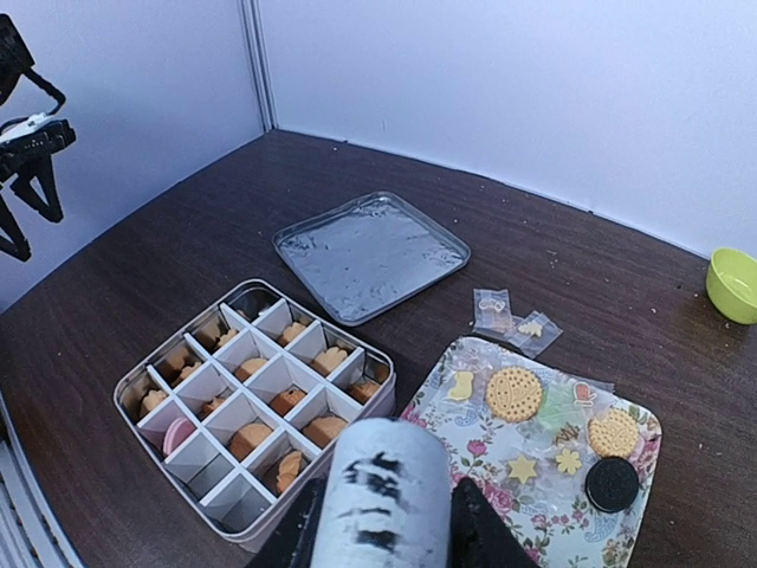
(1) If the camera's view of one object were obstructed by the other after lining them up, which would be getting obstructed, the white cylinder at pixel (385, 515) or the pink cookie at pixel (182, 426)?
Solution: the pink cookie
(2) Wedging a spacer between the golden cookie at pixel (513, 389) and the white cylinder at pixel (385, 515), should it be placed just left or right of the golden cookie at pixel (513, 389) in the image?
Solution: left
(3) From the viewpoint of someone standing in front of the camera but facing toward the lens, on which side, right or left, does the pink cookie at pixel (182, 426) sit relative to the golden cookie at pixel (513, 389)?
Solution: right
(4) A robot ignoring depth compares the image sizes of the golden cookie at pixel (513, 389) and the white cylinder at pixel (385, 515). Would it underestimate or overestimate the true size of the white cylinder at pixel (385, 515) relative to the golden cookie at pixel (513, 389)?
Solution: overestimate
(5) If a scanner swept across the photo starting from its right edge, which would it reach first, the white cylinder at pixel (385, 515) or the pink cookie at pixel (182, 426)?
Solution: the white cylinder
